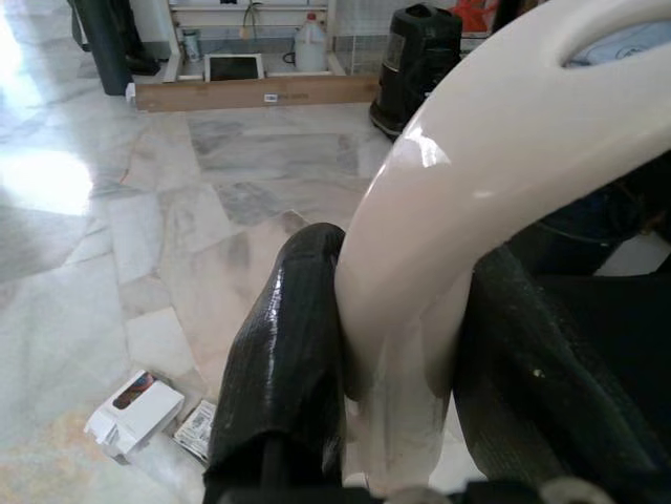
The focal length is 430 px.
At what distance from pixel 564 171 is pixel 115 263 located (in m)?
1.139

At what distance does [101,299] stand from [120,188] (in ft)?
1.464

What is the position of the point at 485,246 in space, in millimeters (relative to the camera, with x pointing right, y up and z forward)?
(32, 0, 89)

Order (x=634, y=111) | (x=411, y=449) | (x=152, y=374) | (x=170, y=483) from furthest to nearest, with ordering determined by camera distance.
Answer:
(x=152, y=374)
(x=170, y=483)
(x=411, y=449)
(x=634, y=111)

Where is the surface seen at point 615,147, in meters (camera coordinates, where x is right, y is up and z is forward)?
(0.046, 0.016, 0.069)

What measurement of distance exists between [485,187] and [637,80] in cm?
2.9

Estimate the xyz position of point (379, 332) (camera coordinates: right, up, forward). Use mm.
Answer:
(7, -14, 66)

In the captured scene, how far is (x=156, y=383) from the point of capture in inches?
31.87

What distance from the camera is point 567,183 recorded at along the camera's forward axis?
0.253ft

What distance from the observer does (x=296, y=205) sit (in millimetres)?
1241

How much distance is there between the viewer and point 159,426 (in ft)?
2.460

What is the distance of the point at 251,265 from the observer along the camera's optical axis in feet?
3.472

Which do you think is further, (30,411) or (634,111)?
(30,411)

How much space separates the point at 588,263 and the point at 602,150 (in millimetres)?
922

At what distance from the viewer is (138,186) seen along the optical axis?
1283 millimetres

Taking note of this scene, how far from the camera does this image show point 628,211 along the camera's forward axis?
2.865 feet

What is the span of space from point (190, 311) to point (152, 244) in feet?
0.864

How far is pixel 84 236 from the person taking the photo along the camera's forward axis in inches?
43.84

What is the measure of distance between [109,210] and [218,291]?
468 millimetres

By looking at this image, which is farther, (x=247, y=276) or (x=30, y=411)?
(x=247, y=276)

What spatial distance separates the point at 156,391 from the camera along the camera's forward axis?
802 mm

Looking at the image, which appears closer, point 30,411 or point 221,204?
point 30,411

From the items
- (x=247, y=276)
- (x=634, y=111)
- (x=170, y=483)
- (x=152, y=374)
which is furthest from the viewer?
(x=247, y=276)
